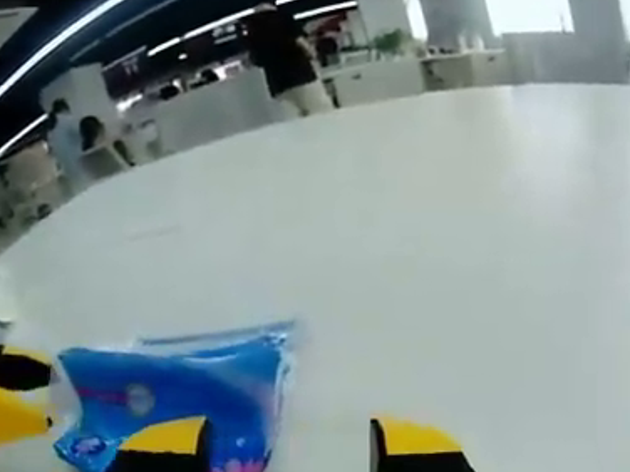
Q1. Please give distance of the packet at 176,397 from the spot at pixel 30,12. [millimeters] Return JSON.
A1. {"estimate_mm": 3847}

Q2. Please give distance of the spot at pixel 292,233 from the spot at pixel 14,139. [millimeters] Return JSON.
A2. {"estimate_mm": 5731}

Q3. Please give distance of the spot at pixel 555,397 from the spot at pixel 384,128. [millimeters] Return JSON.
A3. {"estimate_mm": 531}

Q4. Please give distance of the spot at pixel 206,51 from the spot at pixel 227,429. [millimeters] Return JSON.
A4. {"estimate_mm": 3550}

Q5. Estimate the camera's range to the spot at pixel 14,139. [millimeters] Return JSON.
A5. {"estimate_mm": 3710}

